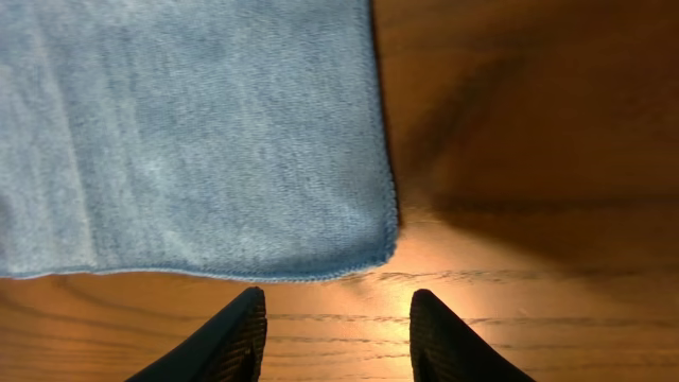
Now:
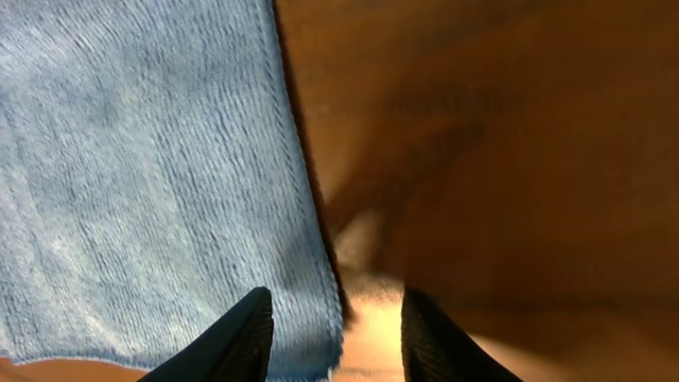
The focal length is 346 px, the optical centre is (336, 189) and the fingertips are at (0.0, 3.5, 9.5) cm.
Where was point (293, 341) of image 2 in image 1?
[352, 243]
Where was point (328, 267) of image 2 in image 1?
[389, 177]
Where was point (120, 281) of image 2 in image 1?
[202, 197]
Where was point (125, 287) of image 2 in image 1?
[206, 202]
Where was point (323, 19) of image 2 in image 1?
out of view
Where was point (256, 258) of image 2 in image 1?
[328, 171]
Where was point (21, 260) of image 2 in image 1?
[114, 183]
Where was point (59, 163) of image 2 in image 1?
[166, 95]
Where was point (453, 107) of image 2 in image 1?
[503, 44]
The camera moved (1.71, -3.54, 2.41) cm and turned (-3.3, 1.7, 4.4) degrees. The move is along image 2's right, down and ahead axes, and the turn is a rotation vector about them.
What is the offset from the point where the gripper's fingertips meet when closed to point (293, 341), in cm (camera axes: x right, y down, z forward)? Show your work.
Match in image 1: (352, 243)
Lens distortion: small
With the camera's turn undone = (352, 243) rotated by (3.3, -1.7, -4.4) degrees = (345, 222)
Disparity in y = 222 - 341 = -119 px
Pixels from centre = 222 - 189 = 33 px
Depth = (focal length * move down - pixels from centre * move ahead) / disparity = (346 * (-3.54) - 33 * 2.41) / (-119) = (-1224.84 - 79.53) / (-119) = -1304.37 / (-119) = 11.0 cm
Right of the camera = (x - centre x) * depth / focal length = (293 - 336) * 11.0 / 346 = -1.4 cm
Down from the camera = (y - centre y) * depth / focal length = (341 - 189) * 11.0 / 346 = 4.8 cm
From the fingertips = (right, down, depth) - fingertips = (-1.4, 4.8, 11.0) - (0.0, 3.5, 9.5) = (-1.4, 1.3, 1.5) cm
Would the fingertips close on that exact spot? no
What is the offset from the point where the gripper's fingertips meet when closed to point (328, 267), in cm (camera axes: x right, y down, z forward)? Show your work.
Match in image 1: (389, 177)
Lens distortion: small
With the camera's turn undone = (389, 177) rotated by (3.3, -1.7, -4.4) degrees = (377, 153)
Disparity in y = 153 - 267 = -114 px
Pixels from centre = 153 - 189 = -36 px
Depth = (focal length * move down - pixels from centre * move ahead) / disparity = (346 * (-3.54) - (-36) * 2.41) / (-114) = (-1224.84 - (-86.76)) / (-114) = -1138.08 / (-114) = 10.0 cm
Right of the camera = (x - centre x) * depth / focal length = (328 - 336) * 10.0 / 346 = -0.2 cm
Down from the camera = (y - centre y) * depth / focal length = (267 - 189) * 10.0 / 346 = 2.3 cm
From the fingertips = (right, down, depth) - fingertips = (-0.2, 2.3, 10.0) - (0.0, 3.5, 9.5) = (-0.2, -1.2, 0.5) cm
Would the fingertips close on that exact spot? maybe
